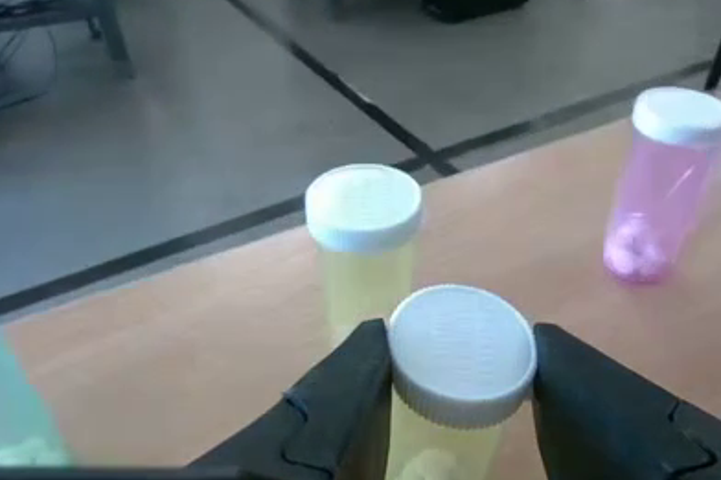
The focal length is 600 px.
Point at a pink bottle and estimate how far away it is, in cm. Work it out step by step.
Position in the image: (661, 186)
Edge pixels: (645, 282), (689, 89)
Apparent size = sqrt((689 - 645)^2 + (282 - 89)^2) = 198 px
Physical size ≈ 6.4 cm
Distance from the camera = focal length * physical size / apparent size = 600 * 6.4 / 198 = 19.4 cm
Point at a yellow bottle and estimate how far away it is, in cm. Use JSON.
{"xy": [449, 420], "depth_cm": 9.8}
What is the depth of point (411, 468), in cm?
11.5
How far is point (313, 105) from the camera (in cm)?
232.2
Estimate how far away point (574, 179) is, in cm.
25.5
